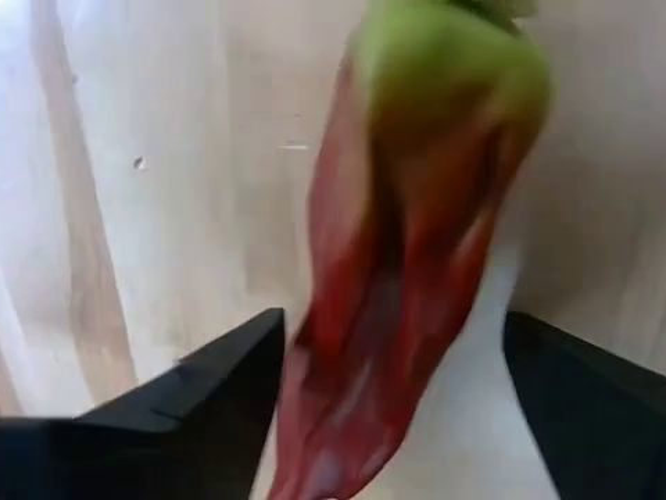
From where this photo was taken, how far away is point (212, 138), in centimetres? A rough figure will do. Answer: about 11 centimetres
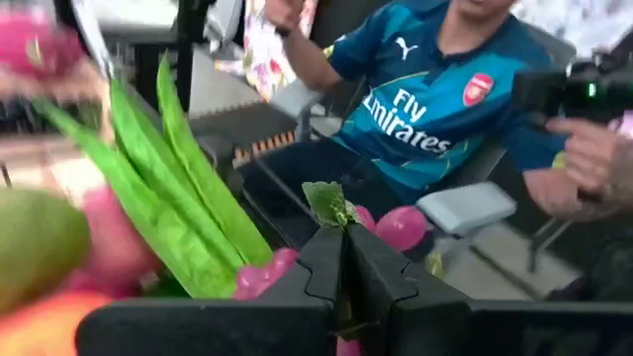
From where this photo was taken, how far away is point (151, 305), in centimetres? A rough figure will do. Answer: about 3 centimetres
